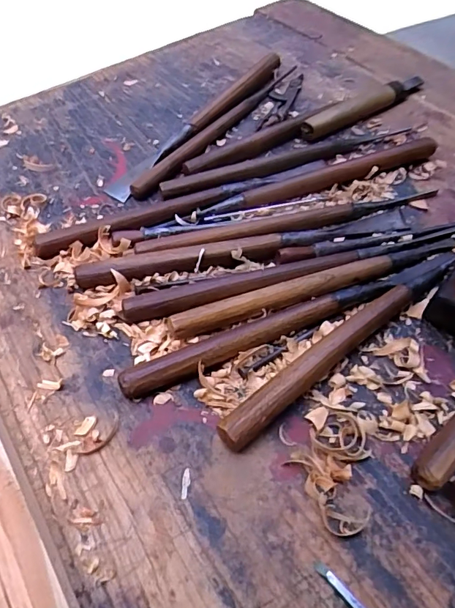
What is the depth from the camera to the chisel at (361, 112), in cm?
43.8
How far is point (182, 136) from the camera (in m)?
0.45
